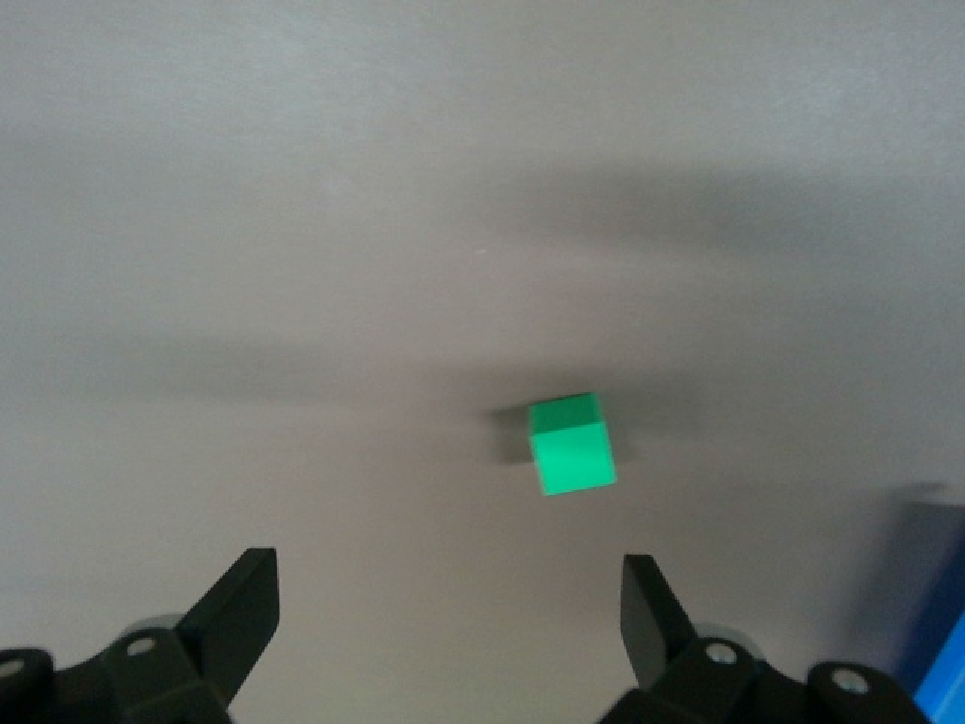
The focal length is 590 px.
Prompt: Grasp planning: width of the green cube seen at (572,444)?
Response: approx. 1.4 in

